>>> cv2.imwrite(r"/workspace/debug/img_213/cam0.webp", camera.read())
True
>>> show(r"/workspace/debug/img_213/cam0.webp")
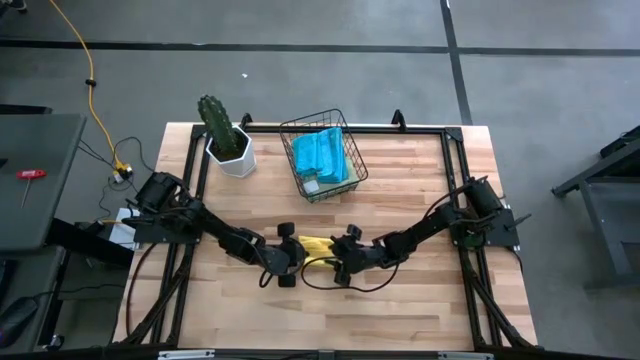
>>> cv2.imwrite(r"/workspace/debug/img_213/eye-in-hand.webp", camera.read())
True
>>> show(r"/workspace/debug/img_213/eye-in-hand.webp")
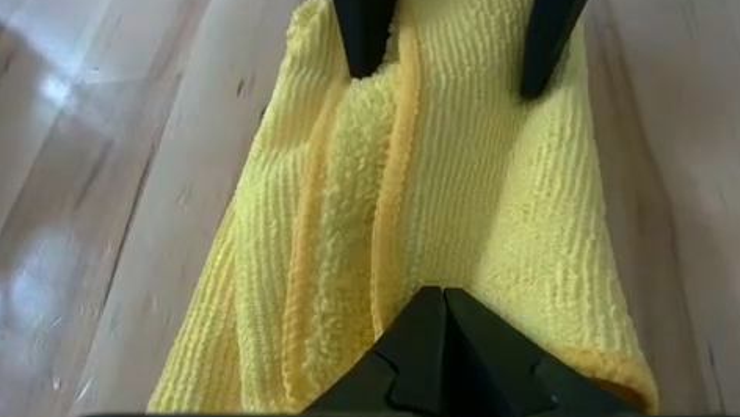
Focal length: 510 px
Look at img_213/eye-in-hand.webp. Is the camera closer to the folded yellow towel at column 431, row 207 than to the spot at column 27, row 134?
Yes.

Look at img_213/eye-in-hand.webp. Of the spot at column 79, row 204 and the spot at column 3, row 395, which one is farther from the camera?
Looks like the spot at column 79, row 204.

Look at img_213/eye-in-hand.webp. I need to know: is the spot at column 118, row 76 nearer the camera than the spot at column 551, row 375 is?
No.

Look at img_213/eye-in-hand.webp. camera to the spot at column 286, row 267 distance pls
106 millimeters, roughly.

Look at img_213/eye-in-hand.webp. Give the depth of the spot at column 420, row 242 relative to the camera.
Somewhere near 104 millimeters.

